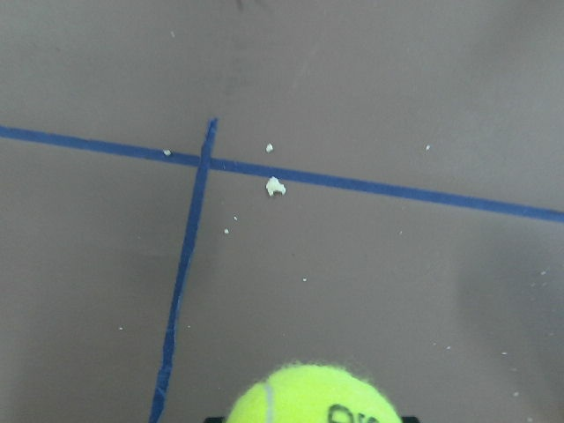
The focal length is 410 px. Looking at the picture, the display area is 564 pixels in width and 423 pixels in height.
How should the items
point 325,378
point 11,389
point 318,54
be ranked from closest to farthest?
point 325,378 → point 11,389 → point 318,54

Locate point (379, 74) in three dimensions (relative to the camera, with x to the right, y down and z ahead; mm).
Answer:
(86, -124, 364)

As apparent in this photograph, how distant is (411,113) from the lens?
0.358 metres

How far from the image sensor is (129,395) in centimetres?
30.4

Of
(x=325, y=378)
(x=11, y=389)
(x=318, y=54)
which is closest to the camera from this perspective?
(x=325, y=378)

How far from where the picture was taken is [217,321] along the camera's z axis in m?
0.317

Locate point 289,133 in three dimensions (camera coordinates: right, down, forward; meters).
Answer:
(0.006, -0.069, 0.349)

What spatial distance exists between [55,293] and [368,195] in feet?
0.854

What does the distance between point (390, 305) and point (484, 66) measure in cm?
23.2

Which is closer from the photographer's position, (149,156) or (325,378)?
(325,378)

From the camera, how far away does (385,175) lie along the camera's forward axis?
346 mm

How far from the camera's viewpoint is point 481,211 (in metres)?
0.343

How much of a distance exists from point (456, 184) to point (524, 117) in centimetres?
9.1

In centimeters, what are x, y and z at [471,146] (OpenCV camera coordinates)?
(16.4, -5.8, 35.4)

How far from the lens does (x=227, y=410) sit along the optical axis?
0.998 ft

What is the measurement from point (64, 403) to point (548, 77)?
48.5 cm

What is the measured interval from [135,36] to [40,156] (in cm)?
13.1

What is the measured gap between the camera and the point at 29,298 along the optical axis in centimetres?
31.4

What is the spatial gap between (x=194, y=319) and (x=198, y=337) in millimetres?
14

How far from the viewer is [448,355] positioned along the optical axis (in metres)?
0.319

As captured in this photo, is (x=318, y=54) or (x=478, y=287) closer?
(x=478, y=287)

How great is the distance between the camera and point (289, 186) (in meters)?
0.340

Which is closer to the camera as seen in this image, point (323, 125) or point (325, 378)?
point (325, 378)
